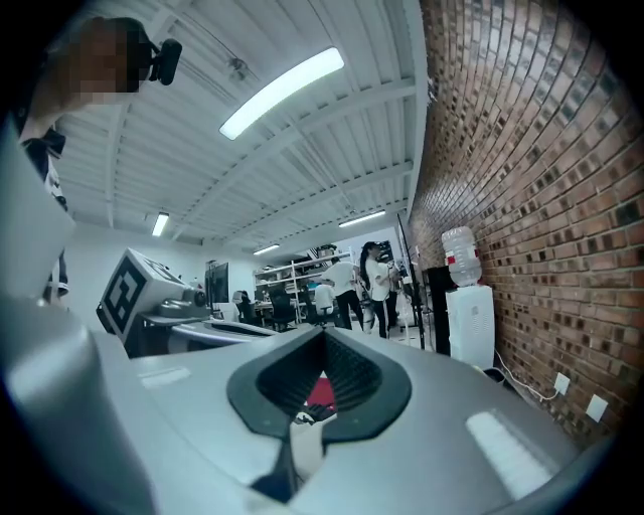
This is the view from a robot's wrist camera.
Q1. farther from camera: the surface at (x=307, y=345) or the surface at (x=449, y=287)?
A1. The surface at (x=449, y=287)

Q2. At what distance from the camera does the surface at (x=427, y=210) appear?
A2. 2.17 meters

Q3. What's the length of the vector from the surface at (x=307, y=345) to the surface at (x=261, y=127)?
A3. 2.22 meters

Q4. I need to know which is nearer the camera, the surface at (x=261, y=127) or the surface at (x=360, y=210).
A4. The surface at (x=261, y=127)

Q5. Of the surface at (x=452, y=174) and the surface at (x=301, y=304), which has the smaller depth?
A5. The surface at (x=452, y=174)

